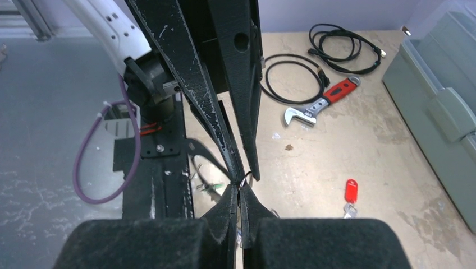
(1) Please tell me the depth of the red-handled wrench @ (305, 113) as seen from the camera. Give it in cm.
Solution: 53.4 centimetres
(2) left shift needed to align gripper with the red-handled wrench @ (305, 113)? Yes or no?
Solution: No
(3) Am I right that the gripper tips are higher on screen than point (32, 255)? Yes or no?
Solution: Yes
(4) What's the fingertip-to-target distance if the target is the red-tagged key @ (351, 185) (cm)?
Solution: 38.2 centimetres
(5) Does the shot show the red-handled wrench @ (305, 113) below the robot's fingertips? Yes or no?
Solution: No
